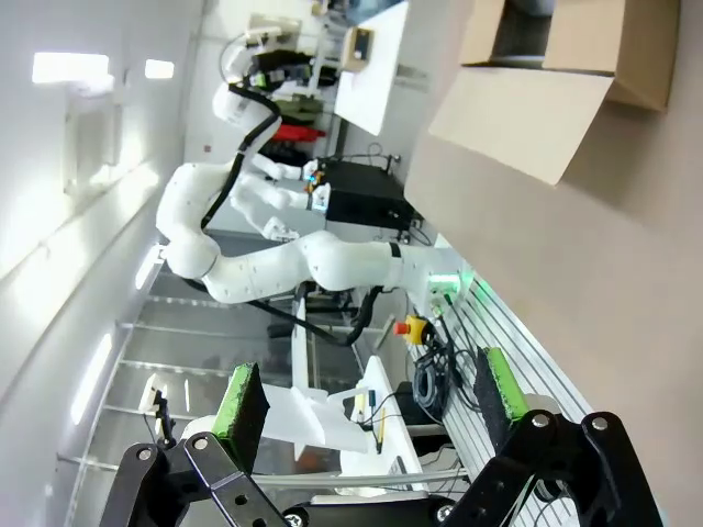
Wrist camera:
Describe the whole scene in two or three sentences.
The view is turned on its side and shows a lab or workshop with a white robot arm mounted near a metal-profile table. Black gripper fingers with green pads reach in from the bottom edge, and cardboard is visible at the upper right. Cables, a white panel and other equipment fill the background.
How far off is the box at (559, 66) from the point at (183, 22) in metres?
5.05 metres
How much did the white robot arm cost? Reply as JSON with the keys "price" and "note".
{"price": null, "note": "The price can't be told from the photo."}
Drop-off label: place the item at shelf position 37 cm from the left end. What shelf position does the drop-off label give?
The label gives a position of 37 cm from the left end.
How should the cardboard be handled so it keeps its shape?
Hold it gently by a firm side or edge, and avoid crushing or bending the flaps.
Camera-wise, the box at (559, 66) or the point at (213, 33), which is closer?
the box at (559, 66)
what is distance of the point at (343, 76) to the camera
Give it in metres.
2.29 metres
